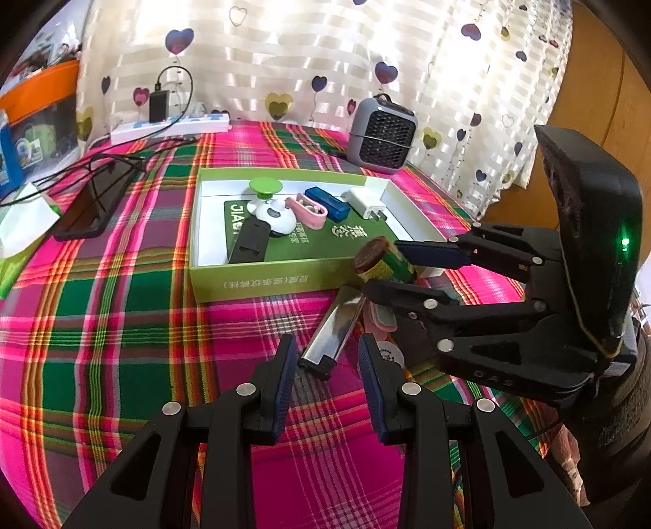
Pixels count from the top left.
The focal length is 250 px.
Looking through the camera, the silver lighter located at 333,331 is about 165mm away.
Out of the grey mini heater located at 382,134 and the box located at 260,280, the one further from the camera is the grey mini heater.
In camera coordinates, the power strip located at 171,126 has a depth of 345mm.
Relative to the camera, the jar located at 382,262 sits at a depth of 153mm.
